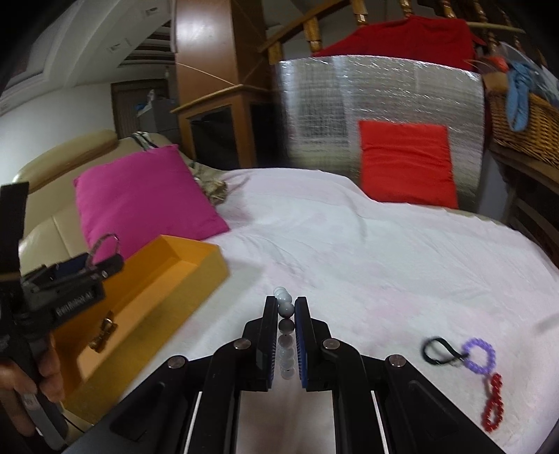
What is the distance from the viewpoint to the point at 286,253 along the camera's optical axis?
0.419m

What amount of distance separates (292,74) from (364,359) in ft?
3.586

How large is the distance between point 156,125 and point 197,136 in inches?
136.25

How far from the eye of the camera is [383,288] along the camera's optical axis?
295 millimetres

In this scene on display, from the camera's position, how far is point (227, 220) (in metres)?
0.643

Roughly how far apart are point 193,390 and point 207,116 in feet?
3.505

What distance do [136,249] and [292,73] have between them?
0.967 m

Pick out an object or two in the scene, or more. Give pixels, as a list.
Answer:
- white bead bracelet [286,307]

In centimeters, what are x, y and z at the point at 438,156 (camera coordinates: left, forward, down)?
(-60.7, 62.2, -34.8)

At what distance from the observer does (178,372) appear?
2.38 inches

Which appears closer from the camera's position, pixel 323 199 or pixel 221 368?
pixel 221 368

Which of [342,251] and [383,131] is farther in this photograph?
[383,131]

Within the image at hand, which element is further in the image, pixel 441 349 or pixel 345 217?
pixel 345 217

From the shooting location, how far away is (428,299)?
0.836ft

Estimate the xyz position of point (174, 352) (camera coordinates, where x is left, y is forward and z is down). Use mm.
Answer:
(147, 239, 145)

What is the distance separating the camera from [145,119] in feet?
10.171

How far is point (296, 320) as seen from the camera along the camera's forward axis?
10.2cm

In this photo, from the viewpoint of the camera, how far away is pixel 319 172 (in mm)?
674
